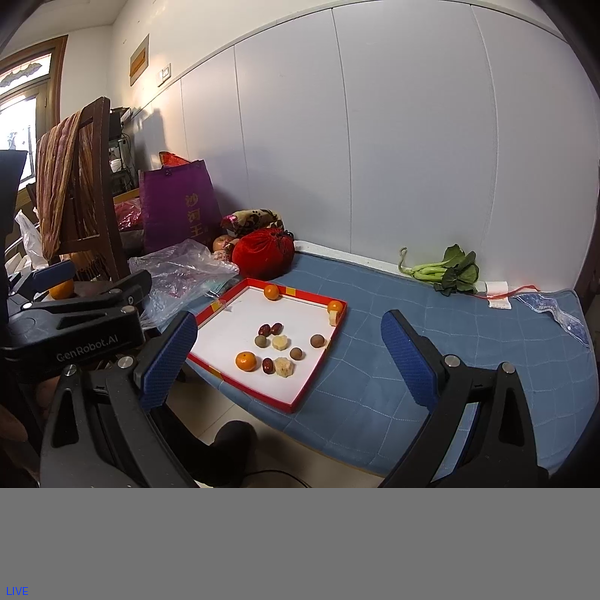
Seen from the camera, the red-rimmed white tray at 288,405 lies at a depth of 0.26 m.
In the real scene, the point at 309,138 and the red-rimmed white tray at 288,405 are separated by 0.63 m, point to point.
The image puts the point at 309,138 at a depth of 0.61 m.
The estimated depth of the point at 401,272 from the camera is 0.56 m.
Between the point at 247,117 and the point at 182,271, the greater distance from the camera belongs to the point at 247,117.
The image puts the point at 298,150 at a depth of 0.64 m.
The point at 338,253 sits 0.68 m from the camera.
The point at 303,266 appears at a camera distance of 0.65 m.
